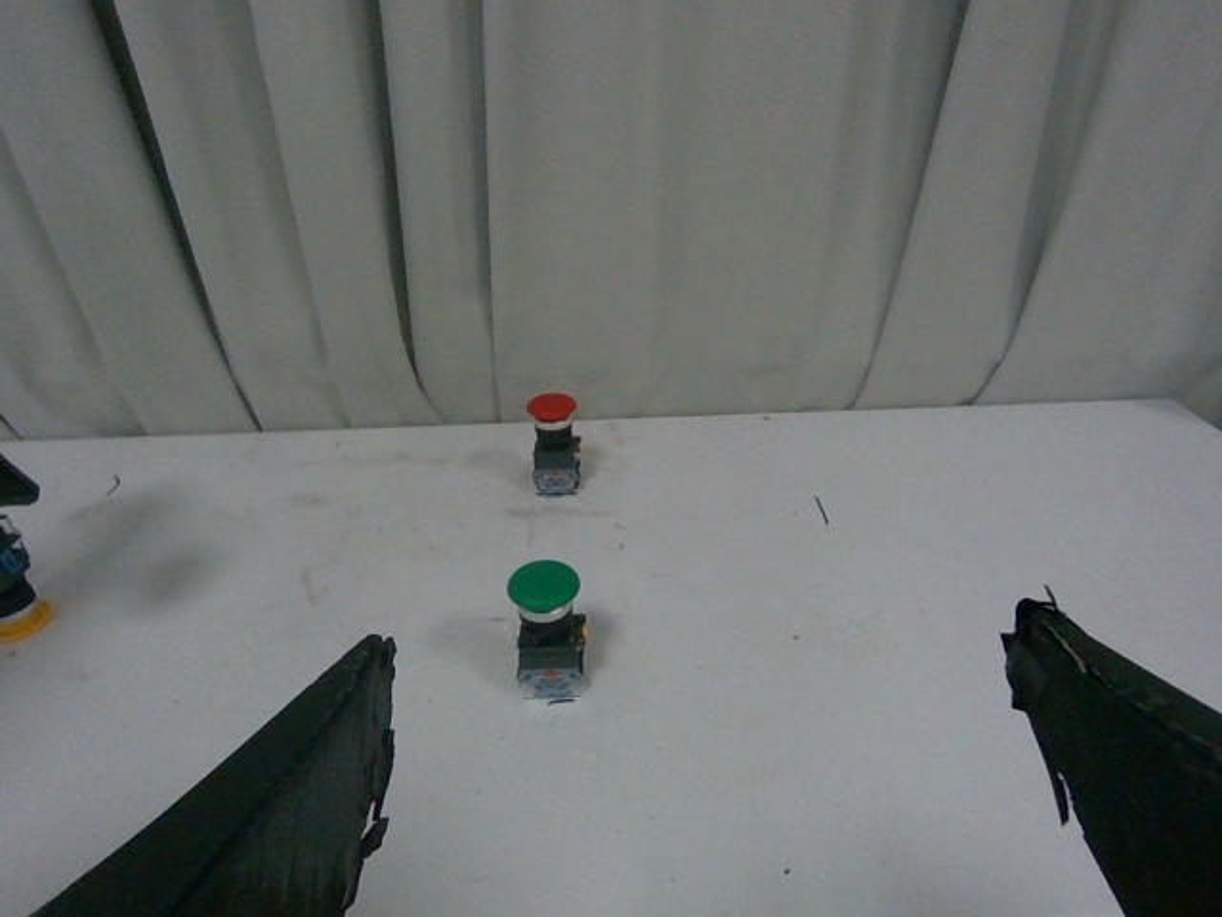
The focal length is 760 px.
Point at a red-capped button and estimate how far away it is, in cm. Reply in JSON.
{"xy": [548, 409], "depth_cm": 57.7}
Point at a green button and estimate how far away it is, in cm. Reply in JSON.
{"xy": [545, 587], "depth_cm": 39.5}
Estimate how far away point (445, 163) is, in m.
0.56
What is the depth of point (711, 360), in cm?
67.7
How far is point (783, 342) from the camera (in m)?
0.67
